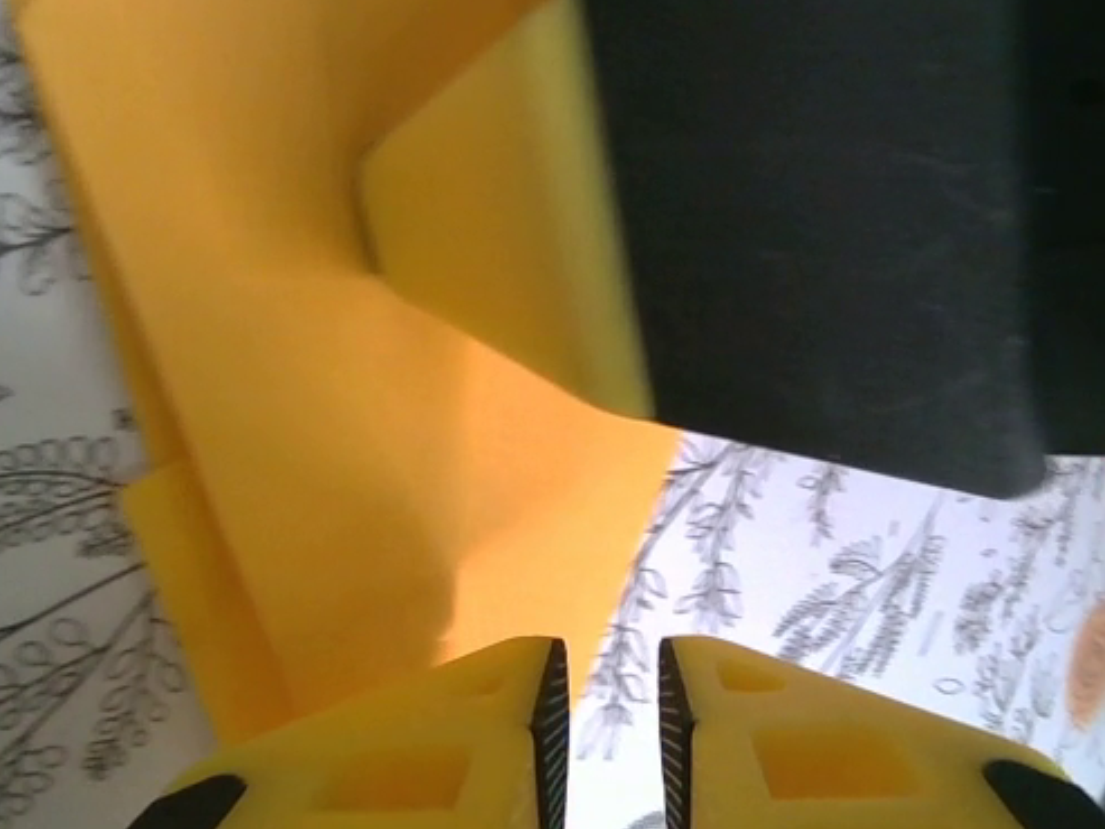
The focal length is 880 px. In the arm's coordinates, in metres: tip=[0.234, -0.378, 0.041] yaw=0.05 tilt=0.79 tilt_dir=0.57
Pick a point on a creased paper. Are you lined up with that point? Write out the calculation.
Creased paper: at (299, 377)
Spot straight below the gripper: (479, 607)
Offset right in the picture: about -0.022 m
Offset up in the picture: about 0.032 m
Picture right, in the arm's axes = (cos(yaw), sin(yaw)) = (cos(0.05), sin(0.05)) = (0.999, 0.050)
Picture up, in the arm's axes = (-sin(yaw), cos(yaw)) = (-0.050, 0.999)
Move = offset right * picture right + offset up * picture up = -0.022 * (0.999, 0.050) + 0.032 * (-0.050, 0.999) = (-0.024, 0.031) m
New position = tip + move = (0.234, -0.378) + (-0.024, 0.031) = (0.210, -0.347) m
Length of the move = sqrt((-0.024)^2 + 0.031^2) = 0.039 m
Lined up (within 0.02 m)? 0.039 >= 0.02, so no
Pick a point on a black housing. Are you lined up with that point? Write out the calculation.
Black housing: at (884, 153)
Spot straight below the gripper: (479, 607)
Offset right in the picture: about -0.001 m
Offset up in the picture: about 0.052 m
Picture right, in the arm's axes = (cos(yaw), sin(yaw)) = (cos(0.05), sin(0.05)) = (0.999, 0.050)
Picture up, in the arm's axes = (-sin(yaw), cos(yaw)) = (-0.050, 0.999)
Move = offset right * picture right + offset up * picture up = -0.001 * (0.999, 0.050) + 0.052 * (-0.050, 0.999) = (-0.004, 0.052) m
New position = tip + move = (0.234, -0.378) + (-0.004, 0.052) = (0.230, -0.326) m
Length of the move = sqrt((-0.004)^2 + 0.052^2) = 0.052 m
Lined up (within 0.02 m)? 0.052 >= 0.02, so no
